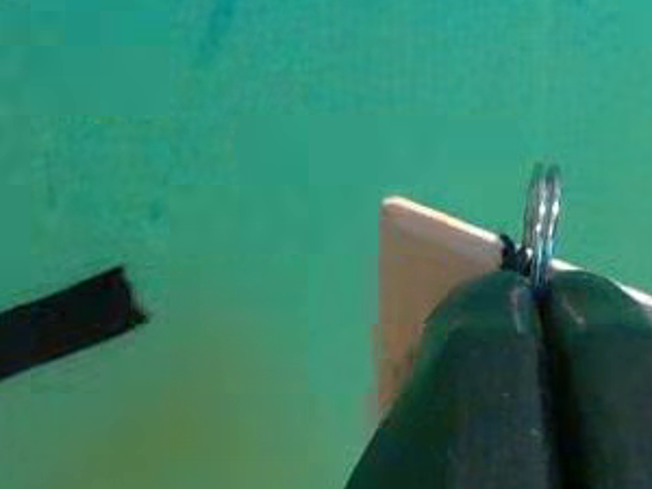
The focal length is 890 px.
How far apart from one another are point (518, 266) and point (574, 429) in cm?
3.9

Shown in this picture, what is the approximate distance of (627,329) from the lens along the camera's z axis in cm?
7.8

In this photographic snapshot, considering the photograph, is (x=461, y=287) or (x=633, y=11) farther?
(x=633, y=11)

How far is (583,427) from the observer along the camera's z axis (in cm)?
6.8

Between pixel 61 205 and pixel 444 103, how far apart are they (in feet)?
0.290

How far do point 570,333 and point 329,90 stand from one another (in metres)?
0.124

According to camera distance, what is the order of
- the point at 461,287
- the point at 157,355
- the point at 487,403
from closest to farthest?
the point at 487,403 < the point at 461,287 < the point at 157,355

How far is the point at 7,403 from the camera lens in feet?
0.618

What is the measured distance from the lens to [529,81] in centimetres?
22.0

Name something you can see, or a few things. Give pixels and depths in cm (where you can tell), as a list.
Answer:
- metal ring (542, 220)
- white tag (416, 268): 11.9 cm

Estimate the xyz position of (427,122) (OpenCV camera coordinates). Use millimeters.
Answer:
(24, -29, 209)

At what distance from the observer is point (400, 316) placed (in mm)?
121

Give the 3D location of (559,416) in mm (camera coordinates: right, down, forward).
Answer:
(19, 14, 71)

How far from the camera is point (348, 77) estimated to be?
0.640ft

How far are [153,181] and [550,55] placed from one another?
4.12 inches

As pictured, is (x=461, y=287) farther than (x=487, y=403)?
Yes

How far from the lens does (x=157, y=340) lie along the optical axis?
19.8cm

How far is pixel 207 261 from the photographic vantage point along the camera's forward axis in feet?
0.644
